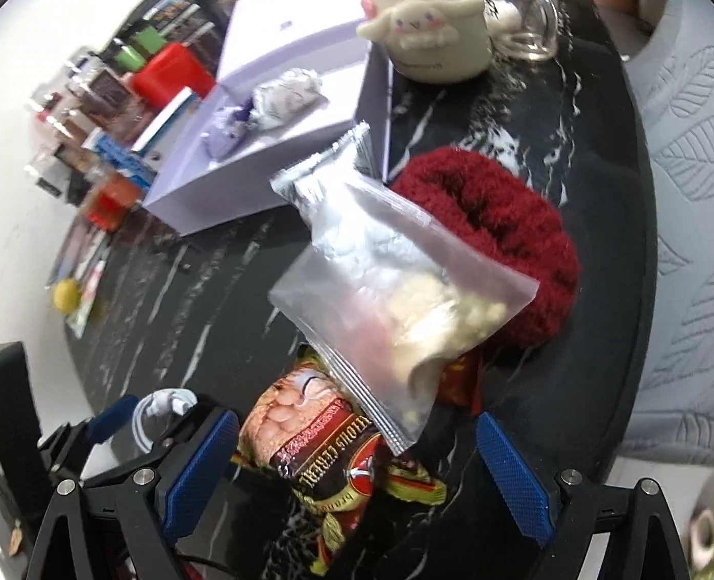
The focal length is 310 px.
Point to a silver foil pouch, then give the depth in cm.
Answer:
(324, 175), 14.9 cm

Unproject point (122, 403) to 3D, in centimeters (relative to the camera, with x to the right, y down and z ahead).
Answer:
(-18.5, 8.3, 18.4)

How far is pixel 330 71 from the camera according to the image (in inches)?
12.36

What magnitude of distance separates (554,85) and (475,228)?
210 mm

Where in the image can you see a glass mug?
(533, 17)

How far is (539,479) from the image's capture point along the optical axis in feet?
0.21

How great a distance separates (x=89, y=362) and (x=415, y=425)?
0.44 meters

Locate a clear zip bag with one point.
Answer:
(400, 298)

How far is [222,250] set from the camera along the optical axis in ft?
0.82

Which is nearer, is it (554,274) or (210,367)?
(554,274)

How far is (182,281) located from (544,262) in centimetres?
28.1

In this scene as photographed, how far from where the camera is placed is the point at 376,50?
0.736ft

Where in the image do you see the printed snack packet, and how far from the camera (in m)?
(313, 446), 0.101 m

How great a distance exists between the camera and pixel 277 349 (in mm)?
189

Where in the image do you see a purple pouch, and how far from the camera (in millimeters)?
(228,124), 283 millimeters

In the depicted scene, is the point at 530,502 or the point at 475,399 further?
the point at 475,399

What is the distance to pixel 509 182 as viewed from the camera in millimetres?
124

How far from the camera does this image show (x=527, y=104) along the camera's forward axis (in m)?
0.19

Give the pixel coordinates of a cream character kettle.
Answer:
(426, 32)

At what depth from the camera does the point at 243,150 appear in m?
0.30

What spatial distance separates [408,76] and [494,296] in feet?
0.80

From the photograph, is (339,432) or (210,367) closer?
(339,432)

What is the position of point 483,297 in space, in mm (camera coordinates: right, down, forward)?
(42, 2, 99)
